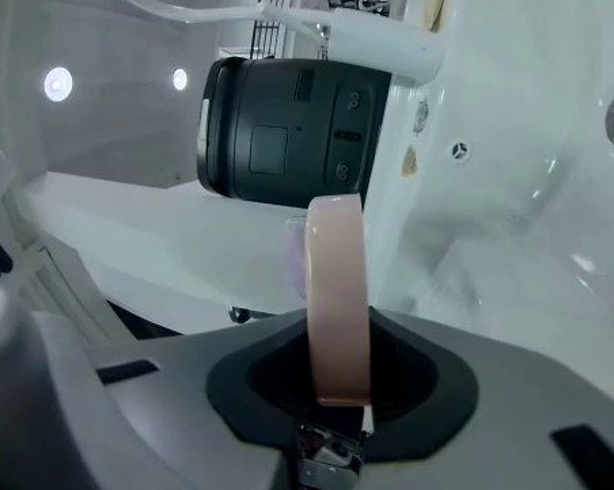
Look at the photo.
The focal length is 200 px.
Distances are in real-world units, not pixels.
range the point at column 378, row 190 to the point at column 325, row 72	50.9 centimeters.
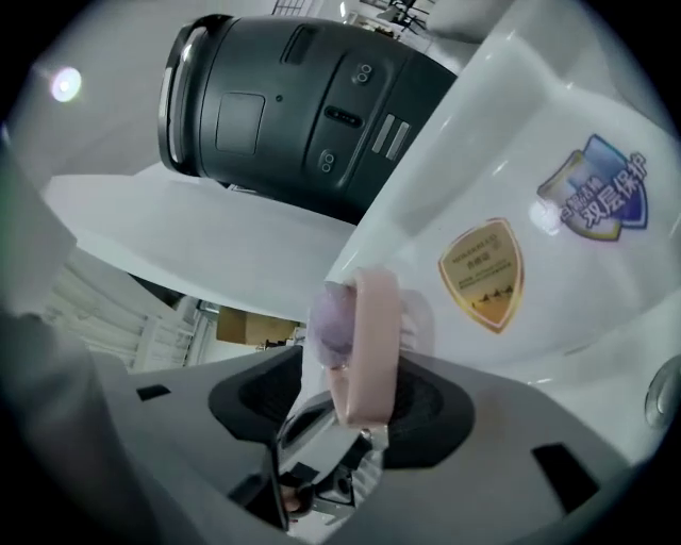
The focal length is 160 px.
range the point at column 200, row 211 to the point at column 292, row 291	29.9 centimeters.
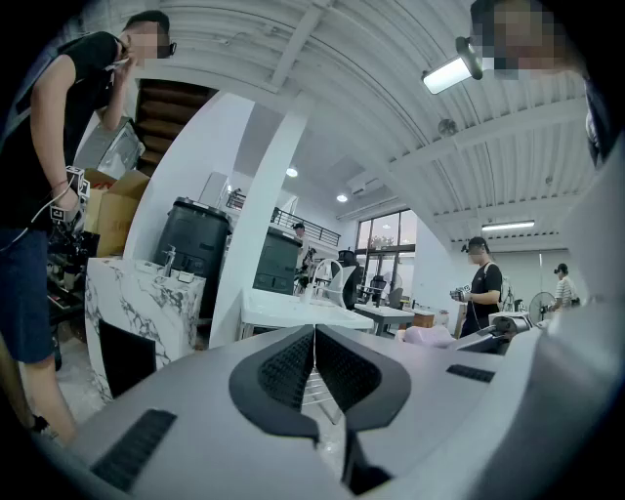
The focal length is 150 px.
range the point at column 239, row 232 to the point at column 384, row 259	639.0 centimeters.
